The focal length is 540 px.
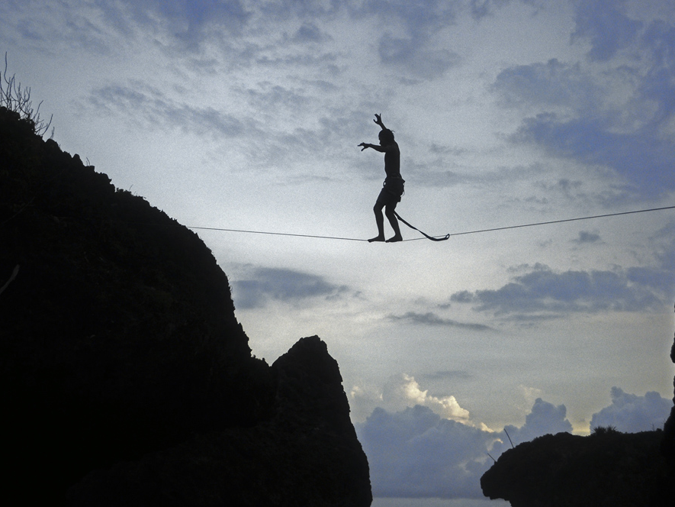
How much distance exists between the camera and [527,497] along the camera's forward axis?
29.9 m

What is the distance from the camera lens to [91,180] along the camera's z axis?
49.1 feet

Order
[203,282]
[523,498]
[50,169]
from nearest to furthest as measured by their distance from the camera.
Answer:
[50,169] → [203,282] → [523,498]

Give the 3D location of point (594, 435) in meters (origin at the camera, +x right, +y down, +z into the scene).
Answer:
(14.55, 10.30, 29.94)

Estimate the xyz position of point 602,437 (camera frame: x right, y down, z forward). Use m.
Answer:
(14.48, 10.04, 28.92)

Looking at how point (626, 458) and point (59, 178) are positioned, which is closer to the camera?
point (59, 178)

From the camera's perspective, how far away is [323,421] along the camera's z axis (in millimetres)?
24221

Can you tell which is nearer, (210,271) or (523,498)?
(210,271)

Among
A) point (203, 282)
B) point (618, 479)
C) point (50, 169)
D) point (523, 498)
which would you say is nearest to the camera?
point (50, 169)

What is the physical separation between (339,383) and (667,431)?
1473cm

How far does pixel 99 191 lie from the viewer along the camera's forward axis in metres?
15.2

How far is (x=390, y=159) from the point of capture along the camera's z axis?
13534 millimetres

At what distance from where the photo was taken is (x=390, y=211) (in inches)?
541

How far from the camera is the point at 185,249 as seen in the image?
17.4m

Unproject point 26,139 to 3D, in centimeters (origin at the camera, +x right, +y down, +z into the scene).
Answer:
(-723, -265, 1272)

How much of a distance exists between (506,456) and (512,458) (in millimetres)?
780

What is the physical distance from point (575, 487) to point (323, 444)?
1360 cm

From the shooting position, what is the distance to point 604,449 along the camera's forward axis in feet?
89.4

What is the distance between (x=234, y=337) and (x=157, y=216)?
14.9 feet

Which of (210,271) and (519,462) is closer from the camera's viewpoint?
(210,271)

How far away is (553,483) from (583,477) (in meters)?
2.05

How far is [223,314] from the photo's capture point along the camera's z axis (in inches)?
696

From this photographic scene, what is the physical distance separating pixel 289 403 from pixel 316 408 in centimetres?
138
